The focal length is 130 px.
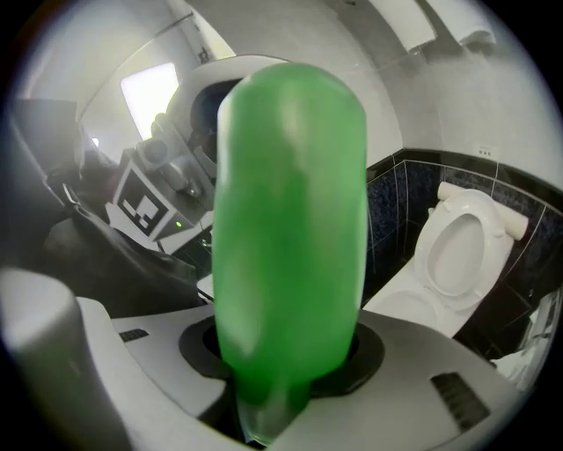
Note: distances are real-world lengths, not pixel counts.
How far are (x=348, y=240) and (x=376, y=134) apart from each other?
2.255ft

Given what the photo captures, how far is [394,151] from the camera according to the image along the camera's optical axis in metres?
0.484

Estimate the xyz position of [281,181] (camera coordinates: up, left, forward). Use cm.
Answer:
(1.8, 0.1, 4.8)

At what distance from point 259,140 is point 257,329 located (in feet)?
0.256

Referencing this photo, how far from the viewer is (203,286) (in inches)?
58.96

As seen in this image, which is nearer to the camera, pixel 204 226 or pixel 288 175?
pixel 288 175

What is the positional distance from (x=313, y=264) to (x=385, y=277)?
4.487ft

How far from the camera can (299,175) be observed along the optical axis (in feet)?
0.157

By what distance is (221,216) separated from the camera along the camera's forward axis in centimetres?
5.3

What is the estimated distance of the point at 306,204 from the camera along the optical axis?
4.8 cm

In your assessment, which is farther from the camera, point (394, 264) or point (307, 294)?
point (394, 264)

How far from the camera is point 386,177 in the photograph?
1.755 feet

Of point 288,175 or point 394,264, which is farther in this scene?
point 394,264

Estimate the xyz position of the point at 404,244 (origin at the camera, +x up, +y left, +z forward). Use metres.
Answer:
(-0.131, -0.964, 0.830)

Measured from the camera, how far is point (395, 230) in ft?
2.365

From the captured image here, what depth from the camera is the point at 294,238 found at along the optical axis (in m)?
0.048

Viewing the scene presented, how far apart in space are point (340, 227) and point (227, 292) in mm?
55

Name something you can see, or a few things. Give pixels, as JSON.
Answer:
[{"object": "toilet bowl", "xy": [461, 247]}]
